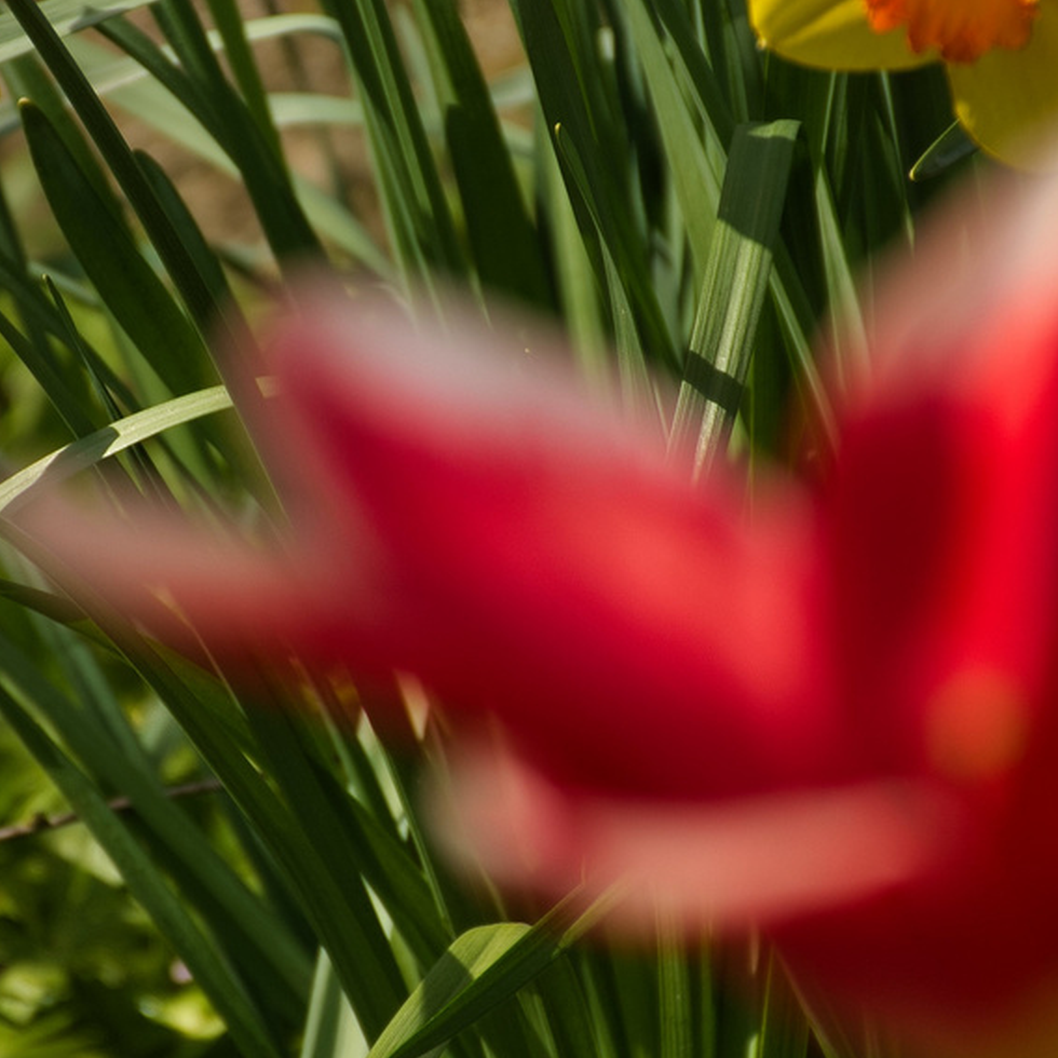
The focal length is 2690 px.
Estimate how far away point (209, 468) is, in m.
0.480
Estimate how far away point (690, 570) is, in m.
0.176
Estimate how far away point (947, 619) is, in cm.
17.5
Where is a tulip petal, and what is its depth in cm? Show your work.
Pixel: (515, 559)
Edges: (38, 516), (827, 710)
Size in pixels = sqrt((827 - 38)^2 + (710 - 516)^2) = 813 px
Real size ≈ 5.2 cm
Distance from the camera = focal length * real size / size in pixels = 2690 * 5.2 / 813 = 17.2 cm
